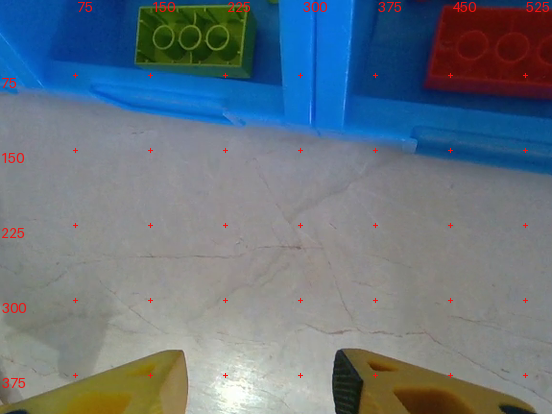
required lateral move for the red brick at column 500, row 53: right
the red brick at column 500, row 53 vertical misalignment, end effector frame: up 0.069 m
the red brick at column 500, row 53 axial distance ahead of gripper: 0.116 m
